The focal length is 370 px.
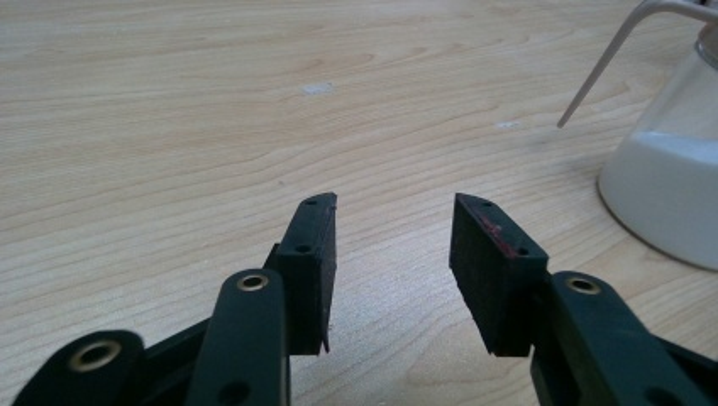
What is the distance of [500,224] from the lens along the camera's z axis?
0.08 meters

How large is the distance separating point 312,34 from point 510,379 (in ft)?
0.93

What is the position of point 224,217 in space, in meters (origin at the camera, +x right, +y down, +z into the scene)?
(-0.058, 0.007, 0.161)

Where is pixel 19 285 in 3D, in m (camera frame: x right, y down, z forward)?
(-0.121, 0.030, 0.130)

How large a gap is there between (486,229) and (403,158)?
12.2cm

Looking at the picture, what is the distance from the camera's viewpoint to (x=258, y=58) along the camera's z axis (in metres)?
0.27

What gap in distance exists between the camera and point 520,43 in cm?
33.2

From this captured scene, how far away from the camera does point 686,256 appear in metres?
0.16

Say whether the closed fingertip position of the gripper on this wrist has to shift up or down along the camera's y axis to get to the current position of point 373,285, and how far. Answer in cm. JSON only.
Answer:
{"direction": "down", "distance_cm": 2.6}

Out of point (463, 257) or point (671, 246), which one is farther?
point (671, 246)

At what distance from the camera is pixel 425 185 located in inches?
7.36

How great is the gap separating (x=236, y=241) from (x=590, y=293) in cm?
12.7

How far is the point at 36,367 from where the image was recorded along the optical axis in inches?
4.45

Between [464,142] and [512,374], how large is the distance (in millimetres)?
132

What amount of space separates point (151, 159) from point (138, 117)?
0.04m

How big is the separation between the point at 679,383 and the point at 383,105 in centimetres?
20.9

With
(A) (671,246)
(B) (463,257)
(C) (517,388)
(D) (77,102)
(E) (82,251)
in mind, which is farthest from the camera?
(D) (77,102)

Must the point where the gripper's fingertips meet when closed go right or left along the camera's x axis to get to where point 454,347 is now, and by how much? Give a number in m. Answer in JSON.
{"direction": "right", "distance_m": 0.023}

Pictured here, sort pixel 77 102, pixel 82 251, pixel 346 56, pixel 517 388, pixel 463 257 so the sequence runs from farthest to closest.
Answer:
pixel 346 56 > pixel 77 102 > pixel 82 251 > pixel 517 388 > pixel 463 257

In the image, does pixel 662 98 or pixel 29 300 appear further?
pixel 662 98

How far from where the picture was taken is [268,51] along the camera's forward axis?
27.5cm

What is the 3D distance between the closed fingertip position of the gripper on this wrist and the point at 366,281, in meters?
0.04

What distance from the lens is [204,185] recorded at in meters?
0.17

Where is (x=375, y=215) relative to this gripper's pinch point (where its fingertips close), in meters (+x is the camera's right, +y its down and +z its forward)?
(-0.003, -0.001, 0.056)

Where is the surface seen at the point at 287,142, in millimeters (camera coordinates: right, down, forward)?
(-39, -33, 201)

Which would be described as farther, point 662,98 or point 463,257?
point 662,98

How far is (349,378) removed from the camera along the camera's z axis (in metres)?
0.12
